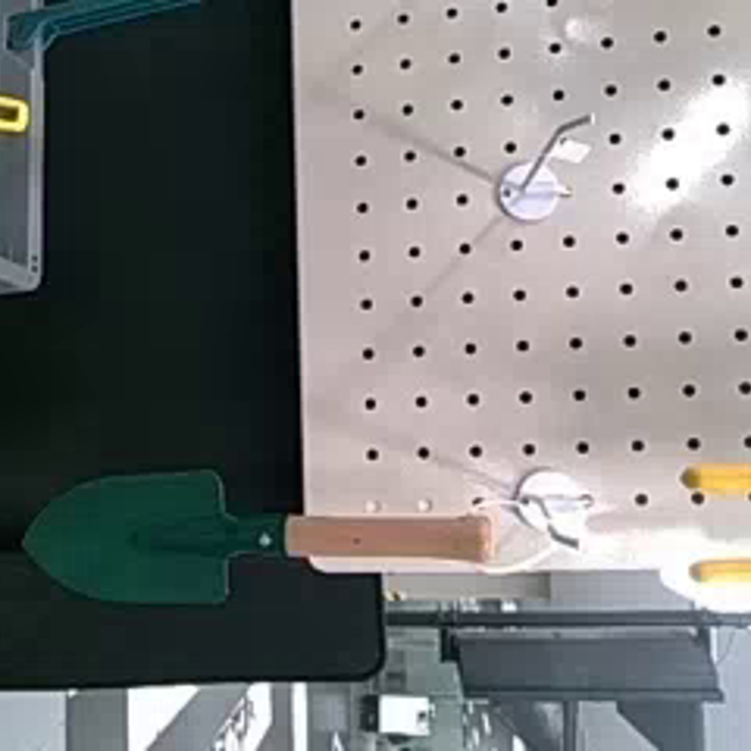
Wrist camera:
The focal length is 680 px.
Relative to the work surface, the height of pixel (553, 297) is 19 mm.
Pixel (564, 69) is 18 mm above the work surface.
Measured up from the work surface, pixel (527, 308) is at 19 mm.
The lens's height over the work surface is 408 mm.
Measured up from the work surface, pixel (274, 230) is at 0 mm.
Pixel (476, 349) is 19 mm above the work surface.
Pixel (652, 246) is 19 mm above the work surface.
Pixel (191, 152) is 0 mm above the work surface.
